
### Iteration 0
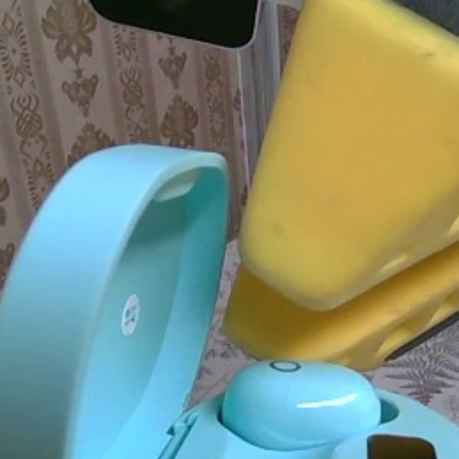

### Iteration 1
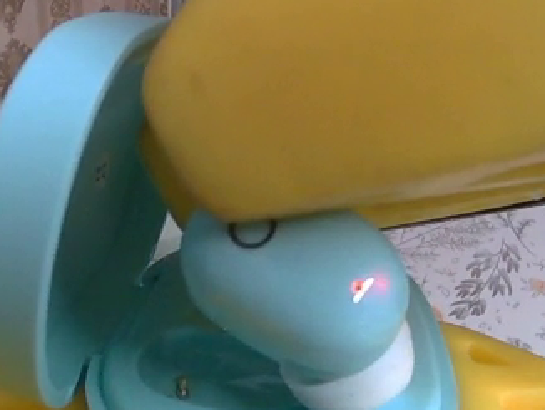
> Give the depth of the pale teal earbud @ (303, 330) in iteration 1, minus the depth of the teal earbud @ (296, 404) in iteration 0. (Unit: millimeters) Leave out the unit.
-33
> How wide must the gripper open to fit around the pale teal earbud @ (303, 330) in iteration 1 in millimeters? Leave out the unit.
17
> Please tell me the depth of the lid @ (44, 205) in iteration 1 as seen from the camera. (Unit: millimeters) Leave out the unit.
50
